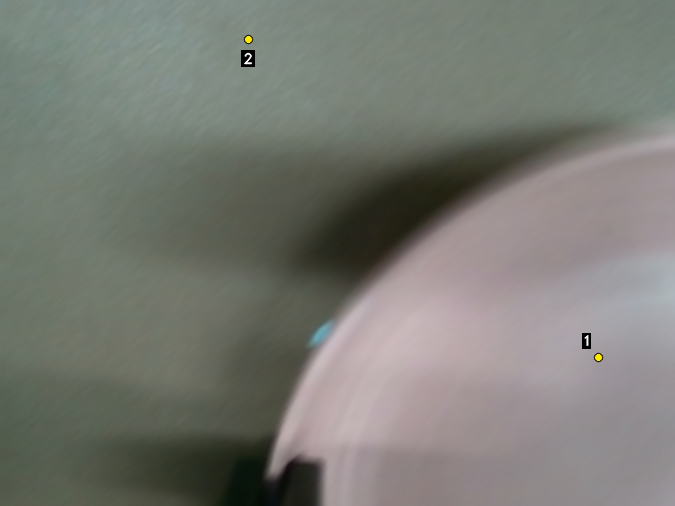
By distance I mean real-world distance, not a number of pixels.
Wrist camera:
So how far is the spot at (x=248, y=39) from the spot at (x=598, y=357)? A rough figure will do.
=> 118mm
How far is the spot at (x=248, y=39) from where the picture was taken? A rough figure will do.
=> 152mm
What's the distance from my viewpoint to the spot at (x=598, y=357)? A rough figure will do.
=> 170mm
